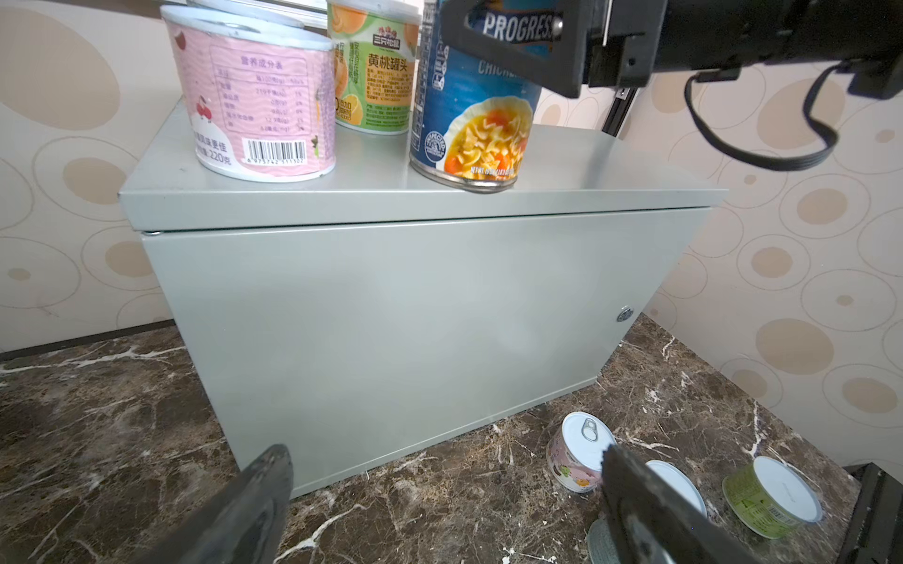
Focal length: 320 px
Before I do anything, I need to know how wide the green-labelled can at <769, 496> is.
96 mm or so.
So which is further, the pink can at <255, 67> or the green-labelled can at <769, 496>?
Farther: the green-labelled can
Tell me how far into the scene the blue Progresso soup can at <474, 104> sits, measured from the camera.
Looks like 185 mm.
